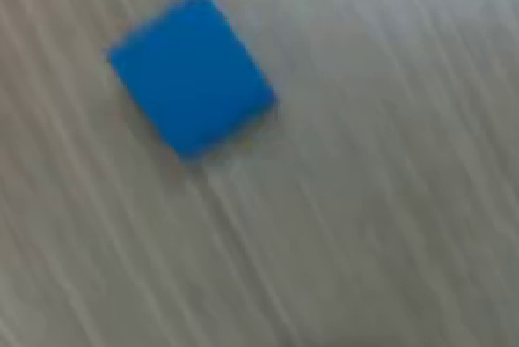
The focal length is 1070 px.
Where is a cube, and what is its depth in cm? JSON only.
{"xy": [185, 69], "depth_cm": 22.8}
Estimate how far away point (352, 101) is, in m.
0.254
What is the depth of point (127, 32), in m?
0.252
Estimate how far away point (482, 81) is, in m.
0.253
